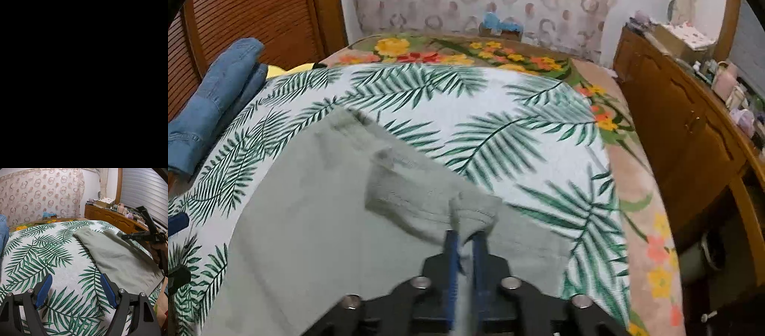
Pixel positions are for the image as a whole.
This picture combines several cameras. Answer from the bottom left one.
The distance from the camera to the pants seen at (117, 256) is 0.21 meters.
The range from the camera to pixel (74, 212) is 2.05 meters.
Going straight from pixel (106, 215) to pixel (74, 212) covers 0.95 meters.
